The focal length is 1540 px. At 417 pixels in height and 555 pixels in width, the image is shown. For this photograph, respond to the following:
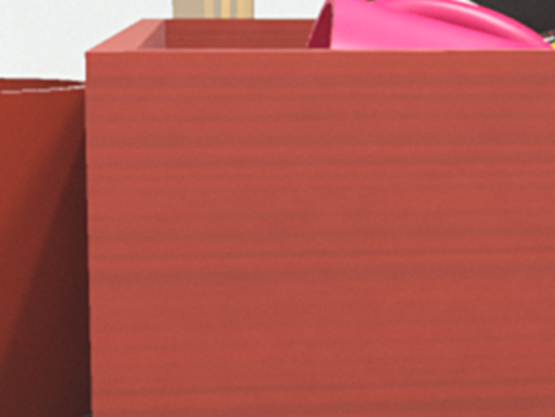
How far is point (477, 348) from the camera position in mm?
334

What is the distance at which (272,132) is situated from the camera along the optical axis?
12.81 inches

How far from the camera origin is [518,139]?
0.328 metres

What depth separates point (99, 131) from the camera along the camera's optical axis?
323 millimetres

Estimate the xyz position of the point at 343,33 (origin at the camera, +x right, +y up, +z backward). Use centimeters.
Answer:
(1.8, 4.7, -41.7)

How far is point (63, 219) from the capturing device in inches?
18.64

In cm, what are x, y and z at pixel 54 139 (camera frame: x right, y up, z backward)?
(-6.7, 2.1, -46.8)

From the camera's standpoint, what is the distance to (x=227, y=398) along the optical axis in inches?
13.10

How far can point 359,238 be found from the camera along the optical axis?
32.9cm

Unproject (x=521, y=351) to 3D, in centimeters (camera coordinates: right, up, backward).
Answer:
(5.3, -3.1, -33.5)

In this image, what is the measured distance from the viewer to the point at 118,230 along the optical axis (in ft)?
1.071

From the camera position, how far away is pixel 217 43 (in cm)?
69.0
